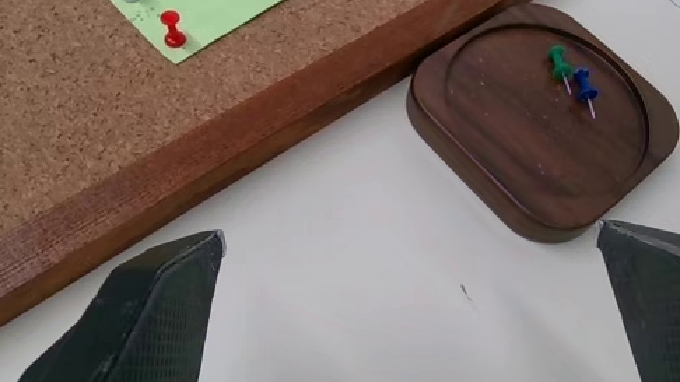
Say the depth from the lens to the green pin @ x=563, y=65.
about 21.9 cm
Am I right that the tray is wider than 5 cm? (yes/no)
yes
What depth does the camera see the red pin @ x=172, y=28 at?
about 19.7 cm
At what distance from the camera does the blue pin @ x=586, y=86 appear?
about 21.5 cm
